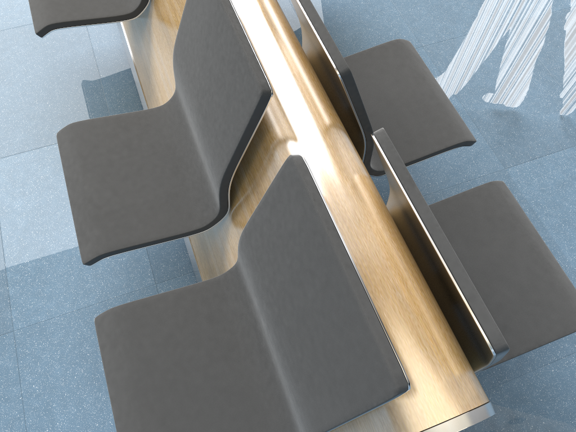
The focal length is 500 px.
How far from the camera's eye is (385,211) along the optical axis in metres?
1.10

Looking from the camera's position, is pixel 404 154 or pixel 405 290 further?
pixel 404 154

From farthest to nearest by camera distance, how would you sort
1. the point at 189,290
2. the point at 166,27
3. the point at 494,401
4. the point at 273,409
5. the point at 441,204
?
the point at 166,27 > the point at 494,401 > the point at 441,204 > the point at 189,290 > the point at 273,409

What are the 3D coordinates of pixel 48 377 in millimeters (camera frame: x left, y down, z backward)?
(785, 529, -1633)

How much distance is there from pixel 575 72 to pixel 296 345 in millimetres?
1710

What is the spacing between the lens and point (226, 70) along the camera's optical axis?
3.95ft

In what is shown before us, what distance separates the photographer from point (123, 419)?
1217mm

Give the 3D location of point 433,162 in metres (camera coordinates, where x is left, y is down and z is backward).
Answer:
(-0.61, -0.22, -2.08)

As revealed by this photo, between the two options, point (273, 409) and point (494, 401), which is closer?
point (273, 409)

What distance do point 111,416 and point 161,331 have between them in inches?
19.2

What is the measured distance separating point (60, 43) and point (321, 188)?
6.01 ft

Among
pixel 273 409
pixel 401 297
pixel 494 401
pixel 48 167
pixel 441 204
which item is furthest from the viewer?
pixel 48 167

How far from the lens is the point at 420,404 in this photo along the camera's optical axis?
0.89 m

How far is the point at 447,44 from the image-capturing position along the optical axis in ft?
7.89

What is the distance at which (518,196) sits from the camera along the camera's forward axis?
6.63ft

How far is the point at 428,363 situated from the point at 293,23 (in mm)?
1959

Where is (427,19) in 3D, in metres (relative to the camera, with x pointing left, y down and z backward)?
(-0.69, -0.97, -2.48)

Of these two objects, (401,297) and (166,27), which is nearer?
(401,297)

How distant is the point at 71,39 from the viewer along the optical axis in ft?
7.67

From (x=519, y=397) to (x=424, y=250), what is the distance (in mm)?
803

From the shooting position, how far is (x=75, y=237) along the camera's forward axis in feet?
6.13

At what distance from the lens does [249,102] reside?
3.67 feet

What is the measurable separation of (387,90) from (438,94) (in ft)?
0.58
